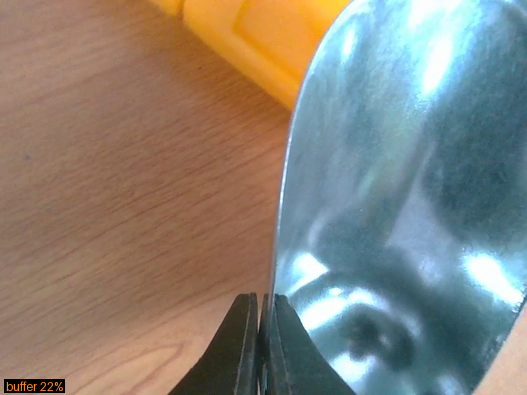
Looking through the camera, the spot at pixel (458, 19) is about 130 millimeters away.
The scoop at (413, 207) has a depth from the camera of 141 millimeters.
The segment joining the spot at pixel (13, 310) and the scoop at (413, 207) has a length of 161 millimeters.
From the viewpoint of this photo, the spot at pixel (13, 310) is 112 millimeters away.
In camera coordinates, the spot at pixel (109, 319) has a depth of 118 millimeters.
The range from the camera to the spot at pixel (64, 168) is 115 millimeters.
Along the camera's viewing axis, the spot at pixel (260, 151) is 129 millimeters out.
